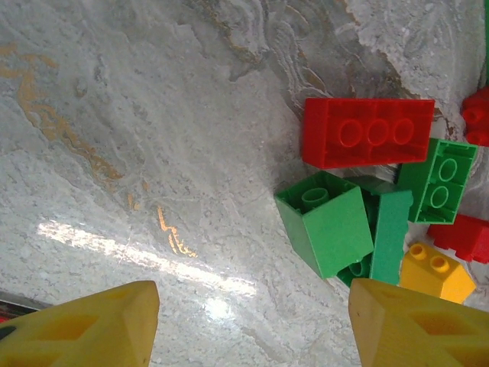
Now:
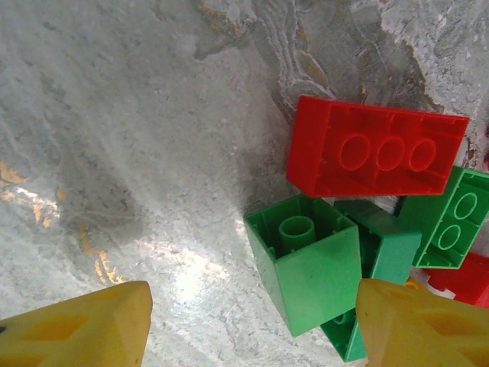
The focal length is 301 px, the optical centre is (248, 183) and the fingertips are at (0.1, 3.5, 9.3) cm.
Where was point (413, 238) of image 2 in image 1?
[405, 195]
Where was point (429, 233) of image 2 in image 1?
[421, 194]
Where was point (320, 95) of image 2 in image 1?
[320, 97]
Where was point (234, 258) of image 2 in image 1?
[269, 228]
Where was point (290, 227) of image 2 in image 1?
[310, 196]
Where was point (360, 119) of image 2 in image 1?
[351, 109]
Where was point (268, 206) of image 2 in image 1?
[291, 185]
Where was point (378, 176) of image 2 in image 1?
[372, 151]
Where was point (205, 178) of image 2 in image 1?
[243, 166]
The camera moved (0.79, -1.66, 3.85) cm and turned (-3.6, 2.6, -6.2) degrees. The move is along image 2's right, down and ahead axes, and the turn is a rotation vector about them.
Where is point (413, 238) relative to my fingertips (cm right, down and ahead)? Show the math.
Same point in image 1: (405, 195)
Lens distortion: small
With the camera's turn undone = (405, 195) rotated by (3.6, -2.6, 6.2) degrees = (387, 192)
Shift in y = 192 − 238 = -46 px
Pixels from centre = 192 − 183 = 9 px
Depth = (focal length × move down − pixels from centre × move ahead) / shift = (301 × (-1.66) − 9 × 3.85) / (-46) = (-499.66 − 34.65) / (-46) = -534.31 / (-46) = 11.6 cm
Right of the camera = (x − centre x) × depth / focal length = (413 − 248) × 11.6 / 301 = 6.4 cm
Down from the camera = (y − centre y) × depth / focal length = (238 − 183) × 11.6 / 301 = 2.1 cm
Offset = (right, down, depth) − fingertips = (6.4, 2.1, 11.6) − (0.1, 3.5, 9.3) = (6.3, -1.4, 2.3) cm
Between the fingers? no
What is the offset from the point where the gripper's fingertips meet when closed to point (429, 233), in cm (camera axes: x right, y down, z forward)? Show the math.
Same point in image 1: (421, 194)
Lens distortion: small
With the camera's turn undone = (421, 194) rotated by (3.6, -2.6, 6.2) degrees = (402, 192)
Shift in y = 192 − 233 = -41 px
Pixels from centre = 192 − 183 = 9 px
Depth = (focal length × move down − pixels from centre × move ahead) / shift = (301 × (-1.66) − 9 × 3.85) / (-41) = (-499.66 − 34.65) / (-41) = -534.31 / (-41) = 13.0 cm
Right of the camera = (x − centre x) × depth / focal length = (429 − 248) × 13.0 / 301 = 7.8 cm
Down from the camera = (y − centre y) × depth / focal length = (233 − 183) × 13.0 / 301 = 2.2 cm
Offset = (right, down, depth) − fingertips = (7.8, 2.2, 13.0) − (0.1, 3.5, 9.3) = (7.7, -1.3, 3.7) cm
Between the fingers? no
